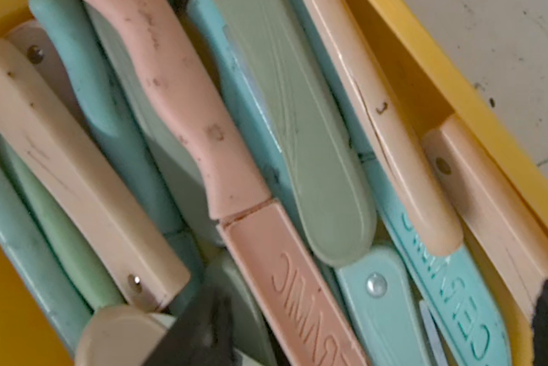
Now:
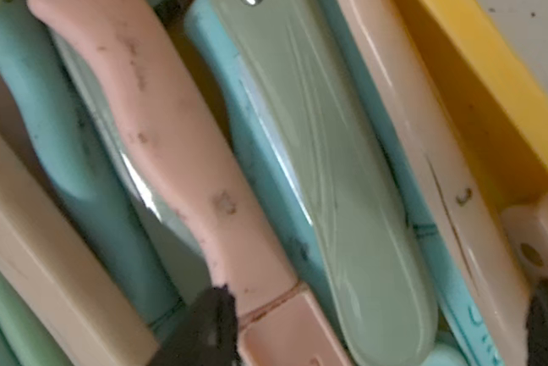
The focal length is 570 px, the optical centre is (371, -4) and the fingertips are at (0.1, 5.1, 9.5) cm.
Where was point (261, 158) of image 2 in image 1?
[243, 104]
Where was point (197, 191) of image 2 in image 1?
[195, 123]
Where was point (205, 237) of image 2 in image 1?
[201, 156]
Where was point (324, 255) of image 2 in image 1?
[289, 170]
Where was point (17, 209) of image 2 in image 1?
[65, 139]
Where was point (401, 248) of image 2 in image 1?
[347, 166]
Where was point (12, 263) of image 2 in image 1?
[60, 180]
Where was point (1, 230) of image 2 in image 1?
[53, 154]
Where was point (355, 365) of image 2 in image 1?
[314, 258]
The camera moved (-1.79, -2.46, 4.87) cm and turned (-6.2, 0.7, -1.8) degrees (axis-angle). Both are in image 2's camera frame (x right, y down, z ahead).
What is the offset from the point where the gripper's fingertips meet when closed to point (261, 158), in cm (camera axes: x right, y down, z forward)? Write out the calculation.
Same point in image 1: (243, 104)
Lens distortion: small
Without the rotation = (243, 104) rotated by (6.2, -0.7, 1.8) degrees = (235, 37)
Parallax in y = 37 - 158 = -121 px
Pixels from centre = 37 - (-4) = 41 px
Depth = (focal length * move down - pixels from centre * move ahead) / parallax = (570 * (-2.46) - 41 * 4.87) / (-121) = (-1402.2 - 199.67) / (-121) = -1601.87 / (-121) = 13.2 cm
Right of the camera ≈ -2.5 cm
Down from the camera ≈ 3.5 cm
Offset = (right, down, depth) - fingertips = (-2.5, 3.5, 13.2) - (0.1, 5.1, 9.5) = (-2.6, -1.6, 3.7) cm
Between the fingers? no
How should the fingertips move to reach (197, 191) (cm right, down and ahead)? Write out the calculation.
Same point in image 1: (195, 123)
Lens distortion: small
Without the rotation = (195, 123) rotated by (6.2, -0.7, 1.8) degrees = (188, 54)
Parallax in y = 54 - 191 = -137 px
Pixels from centre = 54 - (-4) = 58 px
Depth = (focal length * move down - pixels from centre * move ahead) / parallax = (570 * (-2.46) - 58 * 4.87) / (-137) = (-1402.2 - 282.46) / (-137) = -1684.66 / (-137) = 12.3 cm
Right of the camera ≈ -3.8 cm
Down from the camera ≈ 3.9 cm
Offset = (right, down, depth) - fingertips = (-3.8, 3.9, 12.3) - (0.1, 5.1, 9.5) = (-3.9, -1.2, 2.8) cm
Between the fingers? no
